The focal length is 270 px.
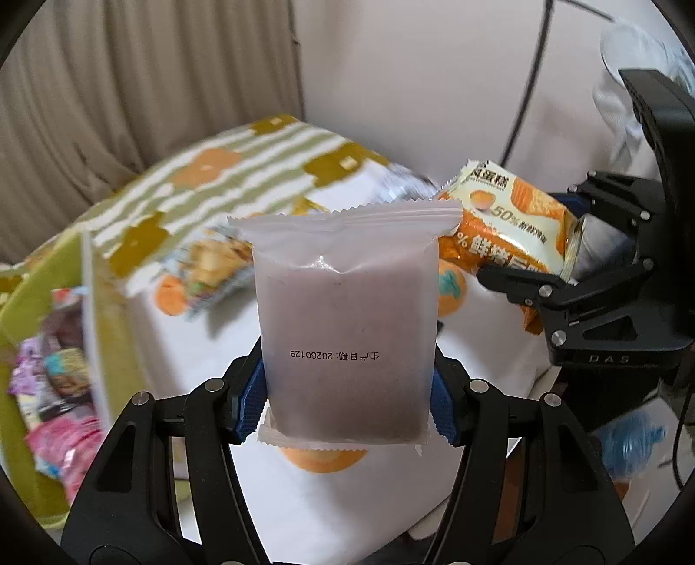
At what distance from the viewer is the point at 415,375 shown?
0.257ft

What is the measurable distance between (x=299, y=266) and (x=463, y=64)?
32.03 inches

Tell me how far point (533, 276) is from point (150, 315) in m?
0.389

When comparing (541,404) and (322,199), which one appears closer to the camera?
(541,404)

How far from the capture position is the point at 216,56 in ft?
2.820

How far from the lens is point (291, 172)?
0.794m

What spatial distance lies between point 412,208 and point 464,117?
31.06 inches

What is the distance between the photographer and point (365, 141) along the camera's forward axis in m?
1.063

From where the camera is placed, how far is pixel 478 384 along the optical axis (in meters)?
0.070

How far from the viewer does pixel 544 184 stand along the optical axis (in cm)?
57.8

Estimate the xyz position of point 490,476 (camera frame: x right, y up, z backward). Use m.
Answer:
(0.030, -0.045, -0.037)

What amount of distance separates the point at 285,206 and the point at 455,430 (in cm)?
68.7

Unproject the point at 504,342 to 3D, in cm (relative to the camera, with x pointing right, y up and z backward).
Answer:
(16.6, -8.1, -24.0)

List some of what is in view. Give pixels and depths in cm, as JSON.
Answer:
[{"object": "desk", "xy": [478, 317], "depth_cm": 26.6}, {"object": "frosted white packet", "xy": [345, 322], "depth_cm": 7.6}]

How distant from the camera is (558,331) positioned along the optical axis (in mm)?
91

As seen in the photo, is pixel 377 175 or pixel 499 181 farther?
pixel 377 175

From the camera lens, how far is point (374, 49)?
0.727 m

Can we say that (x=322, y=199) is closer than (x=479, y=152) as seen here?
Yes
